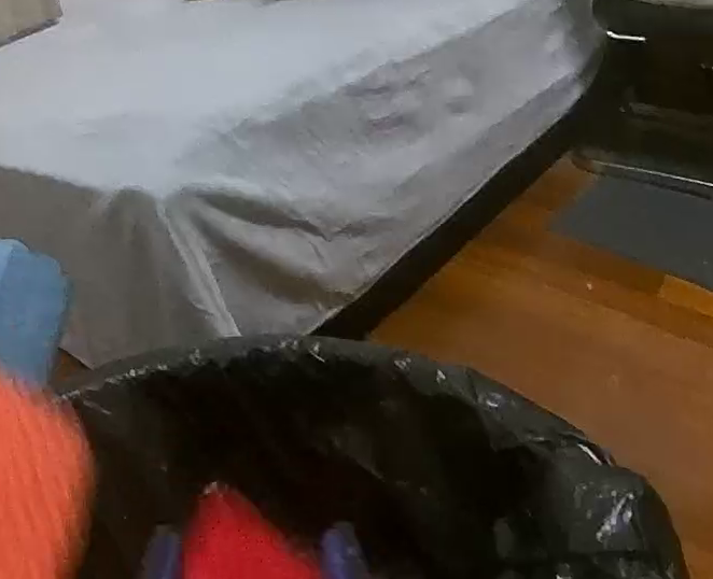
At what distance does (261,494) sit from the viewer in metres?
0.322

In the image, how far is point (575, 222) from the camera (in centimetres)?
139.5

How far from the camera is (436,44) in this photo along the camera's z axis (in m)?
1.121

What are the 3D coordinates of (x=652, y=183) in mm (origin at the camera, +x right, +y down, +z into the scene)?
(730, -273, 1500)

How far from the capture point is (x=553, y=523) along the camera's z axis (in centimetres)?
21.1

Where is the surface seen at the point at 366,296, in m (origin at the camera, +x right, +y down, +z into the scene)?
(0.018, 0.012, 1.130)

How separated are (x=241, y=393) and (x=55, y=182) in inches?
25.46

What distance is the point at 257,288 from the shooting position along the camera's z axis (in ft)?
2.786

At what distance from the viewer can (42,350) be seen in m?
0.485

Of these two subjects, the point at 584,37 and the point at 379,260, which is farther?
the point at 584,37

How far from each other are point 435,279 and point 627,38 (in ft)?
2.477

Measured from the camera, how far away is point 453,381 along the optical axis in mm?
273

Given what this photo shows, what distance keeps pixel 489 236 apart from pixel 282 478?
1.126 metres

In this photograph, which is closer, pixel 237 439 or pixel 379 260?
pixel 237 439

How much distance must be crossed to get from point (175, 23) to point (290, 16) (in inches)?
15.63

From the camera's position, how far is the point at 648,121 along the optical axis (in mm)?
1758

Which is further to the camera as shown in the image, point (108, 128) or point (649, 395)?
point (649, 395)

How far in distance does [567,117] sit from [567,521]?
5.328ft

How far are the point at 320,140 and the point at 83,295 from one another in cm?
40.1

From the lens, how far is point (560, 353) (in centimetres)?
106.9

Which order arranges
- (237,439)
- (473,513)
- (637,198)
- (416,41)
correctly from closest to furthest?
(473,513)
(237,439)
(416,41)
(637,198)

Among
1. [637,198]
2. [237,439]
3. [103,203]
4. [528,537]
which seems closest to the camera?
[528,537]

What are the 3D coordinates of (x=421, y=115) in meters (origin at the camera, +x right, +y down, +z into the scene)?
(0.115, -0.294, 1.092)
